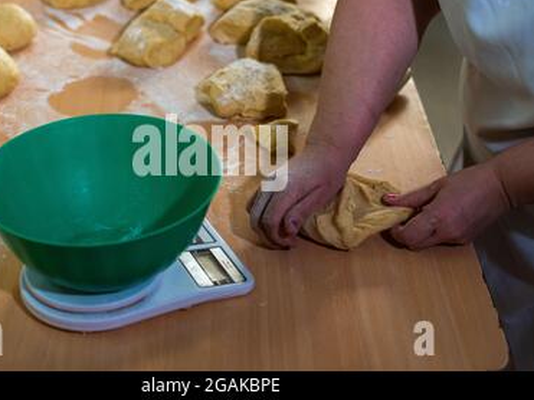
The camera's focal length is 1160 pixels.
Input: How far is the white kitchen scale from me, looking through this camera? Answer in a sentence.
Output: It's roughly 109.3 centimetres from the lens.
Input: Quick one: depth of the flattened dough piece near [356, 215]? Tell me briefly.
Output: Close to 119.1 centimetres.
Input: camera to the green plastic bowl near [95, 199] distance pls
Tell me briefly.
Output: Approximately 115.7 centimetres.
